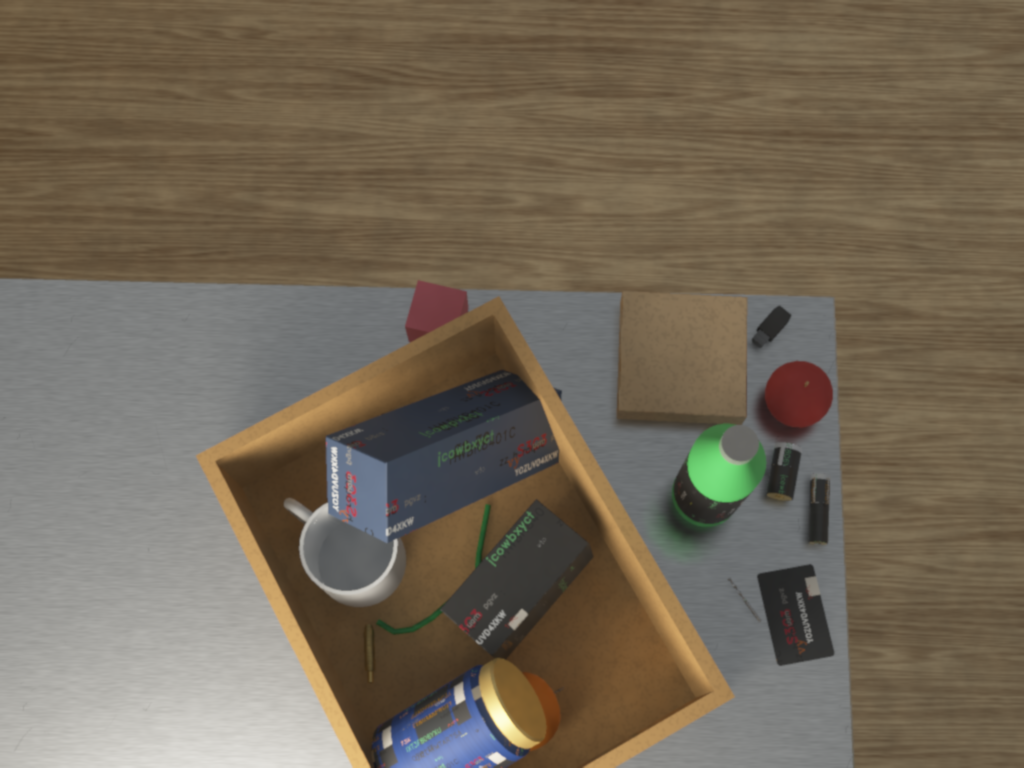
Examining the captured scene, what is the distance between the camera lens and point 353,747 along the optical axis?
1079 mm

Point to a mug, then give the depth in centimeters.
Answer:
[347, 558], 123.5 centimeters

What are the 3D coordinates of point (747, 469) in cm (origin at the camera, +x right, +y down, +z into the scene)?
(19.3, 7.0, 108.7)

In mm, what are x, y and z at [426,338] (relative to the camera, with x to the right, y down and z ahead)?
(-76, -40, 1175)

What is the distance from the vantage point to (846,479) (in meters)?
2.059

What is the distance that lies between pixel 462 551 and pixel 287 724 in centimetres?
22.2

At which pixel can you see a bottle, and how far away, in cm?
[718, 474], 109.3 cm

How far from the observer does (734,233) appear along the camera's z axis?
217.3 centimetres

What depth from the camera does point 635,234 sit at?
2174 mm

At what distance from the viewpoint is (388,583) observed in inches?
46.34

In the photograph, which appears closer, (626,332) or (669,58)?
(626,332)

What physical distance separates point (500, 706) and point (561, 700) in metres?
0.160

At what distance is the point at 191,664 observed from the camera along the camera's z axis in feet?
3.990

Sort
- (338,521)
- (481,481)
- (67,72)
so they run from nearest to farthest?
(481,481), (338,521), (67,72)

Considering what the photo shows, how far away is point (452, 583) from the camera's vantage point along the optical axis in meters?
1.232

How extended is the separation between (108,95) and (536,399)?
54.26 inches

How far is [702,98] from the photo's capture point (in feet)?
7.353

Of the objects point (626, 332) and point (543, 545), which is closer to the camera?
point (543, 545)

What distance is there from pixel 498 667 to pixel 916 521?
3.753 ft
